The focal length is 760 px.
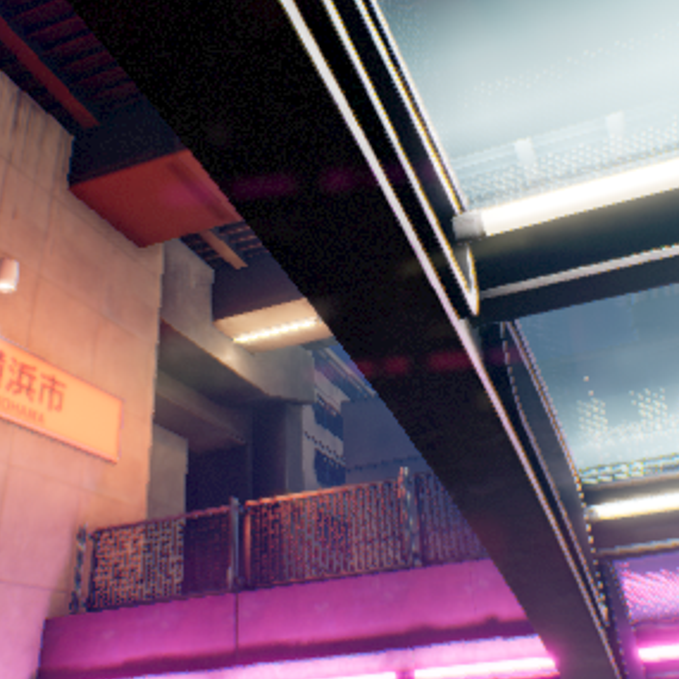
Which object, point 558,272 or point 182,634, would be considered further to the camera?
point 182,634

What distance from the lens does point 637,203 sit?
2.41 metres

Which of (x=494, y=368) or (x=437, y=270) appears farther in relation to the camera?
(x=494, y=368)

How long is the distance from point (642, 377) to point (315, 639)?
2455 cm

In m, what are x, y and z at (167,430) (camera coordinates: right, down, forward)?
(-4.34, 2.25, 19.96)

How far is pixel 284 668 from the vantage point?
912 cm

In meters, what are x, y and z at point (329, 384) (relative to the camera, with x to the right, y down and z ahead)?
(-0.42, 2.34, 42.09)

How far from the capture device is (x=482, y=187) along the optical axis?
1630cm

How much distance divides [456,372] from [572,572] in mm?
1593

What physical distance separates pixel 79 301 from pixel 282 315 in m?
5.76

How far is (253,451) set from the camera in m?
21.6

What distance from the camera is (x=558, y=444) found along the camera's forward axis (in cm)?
403

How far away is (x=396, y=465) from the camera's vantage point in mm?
31882

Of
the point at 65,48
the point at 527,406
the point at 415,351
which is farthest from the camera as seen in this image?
the point at 65,48

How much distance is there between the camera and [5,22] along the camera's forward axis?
11598 millimetres

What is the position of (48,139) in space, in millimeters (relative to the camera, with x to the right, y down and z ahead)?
(-4889, -3425, 12912)

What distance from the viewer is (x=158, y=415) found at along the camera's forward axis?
19.1 metres

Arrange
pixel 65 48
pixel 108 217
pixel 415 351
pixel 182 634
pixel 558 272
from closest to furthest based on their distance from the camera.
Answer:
pixel 415 351 < pixel 558 272 < pixel 182 634 < pixel 65 48 < pixel 108 217

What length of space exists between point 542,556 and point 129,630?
8.55 m

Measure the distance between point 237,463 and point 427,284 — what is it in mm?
20057

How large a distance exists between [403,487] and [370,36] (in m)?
8.76

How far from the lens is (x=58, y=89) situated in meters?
12.8

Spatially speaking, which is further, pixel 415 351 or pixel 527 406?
pixel 527 406
